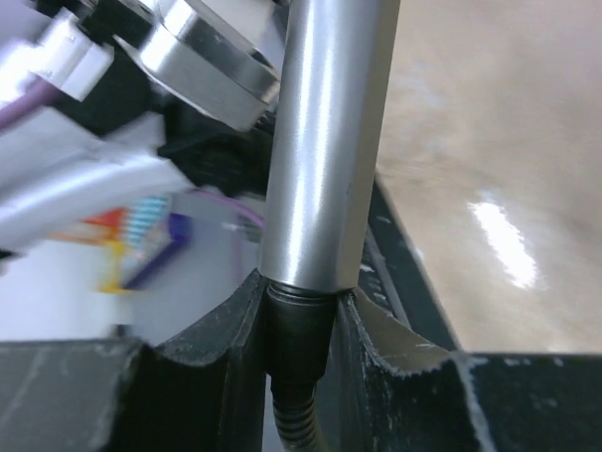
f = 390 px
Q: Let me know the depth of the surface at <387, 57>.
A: ~0.109m
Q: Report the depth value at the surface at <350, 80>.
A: ~0.105m
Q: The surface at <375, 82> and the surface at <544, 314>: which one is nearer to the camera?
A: The surface at <375, 82>
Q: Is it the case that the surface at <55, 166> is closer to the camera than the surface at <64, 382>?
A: Nope
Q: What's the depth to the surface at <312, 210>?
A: ~0.109m
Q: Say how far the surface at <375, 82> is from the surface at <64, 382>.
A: ~0.100m
